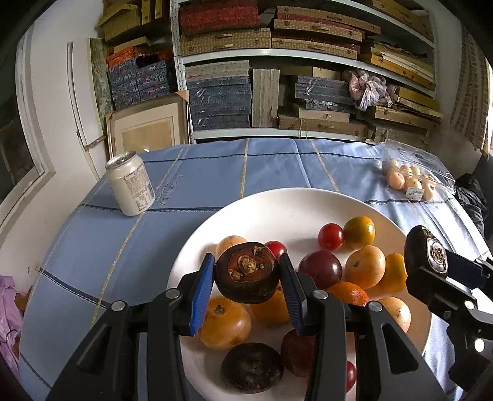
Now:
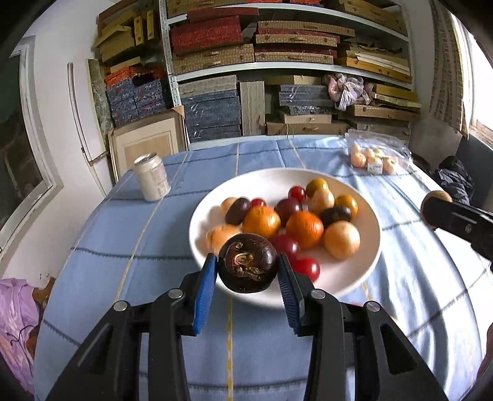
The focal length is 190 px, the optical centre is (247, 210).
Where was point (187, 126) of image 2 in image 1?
[192, 112]
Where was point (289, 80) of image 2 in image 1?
[308, 71]
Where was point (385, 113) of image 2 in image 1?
[407, 119]
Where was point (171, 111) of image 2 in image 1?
[175, 95]
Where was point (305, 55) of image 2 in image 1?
[327, 47]
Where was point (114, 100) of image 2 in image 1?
[115, 81]
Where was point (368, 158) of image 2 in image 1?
[407, 179]
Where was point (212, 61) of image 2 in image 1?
[223, 43]
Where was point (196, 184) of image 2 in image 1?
[189, 195]
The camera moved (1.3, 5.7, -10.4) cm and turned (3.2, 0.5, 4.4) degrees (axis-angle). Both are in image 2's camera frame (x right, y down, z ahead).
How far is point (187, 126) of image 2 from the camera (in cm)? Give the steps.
Same point in image 1: (192, 112)
Lens distortion: too large to triangulate
Estimated depth ~ 120.1 cm
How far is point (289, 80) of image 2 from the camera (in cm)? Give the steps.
Same point in image 1: (308, 71)
Lens distortion: too large to triangulate
Estimated depth ~ 103.1 cm
